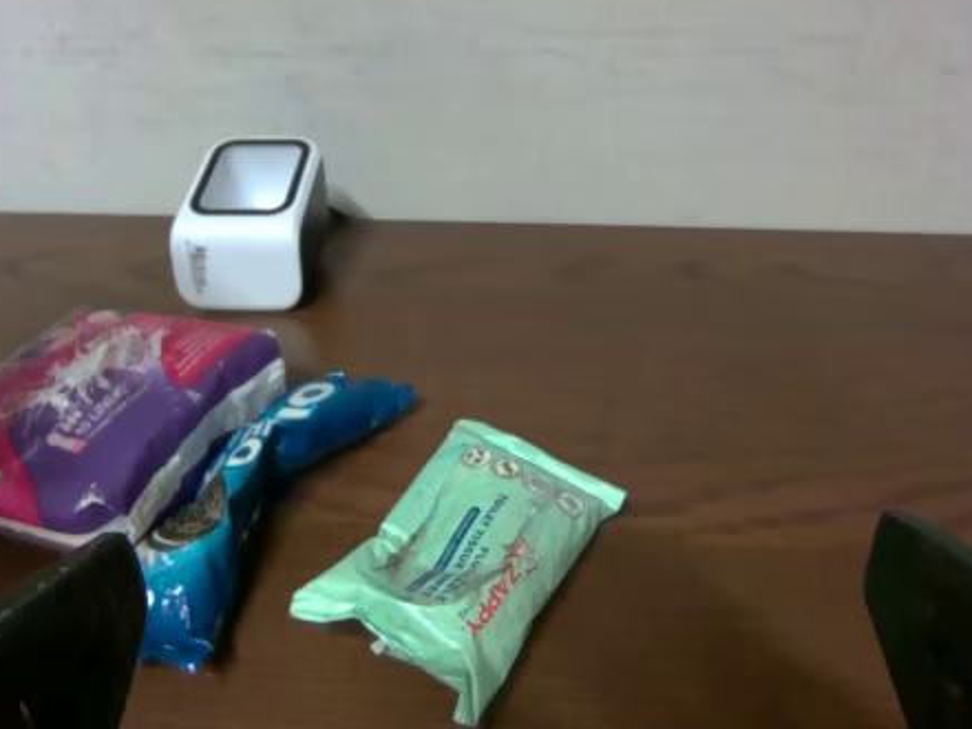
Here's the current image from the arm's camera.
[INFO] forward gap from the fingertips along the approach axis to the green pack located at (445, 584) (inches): 4.9
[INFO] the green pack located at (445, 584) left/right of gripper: left
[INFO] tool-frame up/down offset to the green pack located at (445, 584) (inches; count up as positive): -4.7
